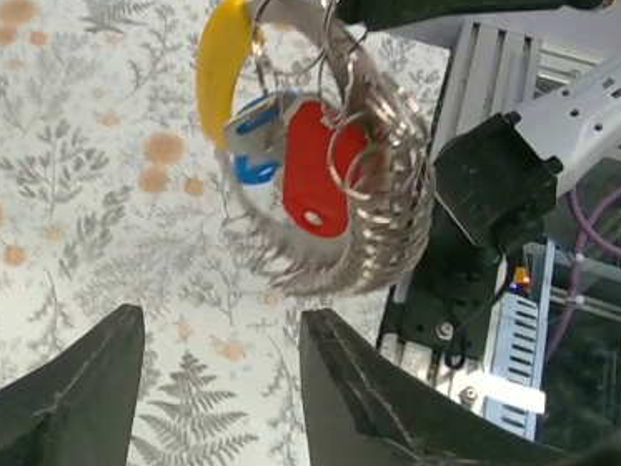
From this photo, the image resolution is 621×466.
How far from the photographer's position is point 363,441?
0.088 meters

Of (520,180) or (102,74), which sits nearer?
(520,180)

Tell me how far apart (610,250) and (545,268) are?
6.0 cm

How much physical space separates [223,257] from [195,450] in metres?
0.169

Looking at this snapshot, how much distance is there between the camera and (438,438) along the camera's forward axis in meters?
0.077

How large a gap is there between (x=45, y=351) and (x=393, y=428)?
0.480 meters

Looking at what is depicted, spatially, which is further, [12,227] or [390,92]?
[12,227]

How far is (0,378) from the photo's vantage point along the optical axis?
19.02 inches

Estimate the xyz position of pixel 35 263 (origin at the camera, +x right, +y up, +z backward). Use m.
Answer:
(-0.238, -0.027, -0.539)

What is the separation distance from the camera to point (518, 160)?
475 mm

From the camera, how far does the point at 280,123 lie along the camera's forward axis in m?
0.173

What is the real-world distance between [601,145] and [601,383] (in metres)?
0.206

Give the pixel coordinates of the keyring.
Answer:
[362, 250]

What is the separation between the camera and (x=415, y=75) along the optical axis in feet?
2.356

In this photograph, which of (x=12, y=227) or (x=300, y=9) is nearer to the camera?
(x=300, y=9)

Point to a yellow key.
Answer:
[225,65]

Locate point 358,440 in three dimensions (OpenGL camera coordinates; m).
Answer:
(0.007, -0.029, -0.090)

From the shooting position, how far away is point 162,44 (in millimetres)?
698

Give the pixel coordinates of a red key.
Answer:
(317, 180)

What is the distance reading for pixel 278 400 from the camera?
50.7 cm

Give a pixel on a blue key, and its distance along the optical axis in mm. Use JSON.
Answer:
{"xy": [258, 142], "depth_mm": 181}
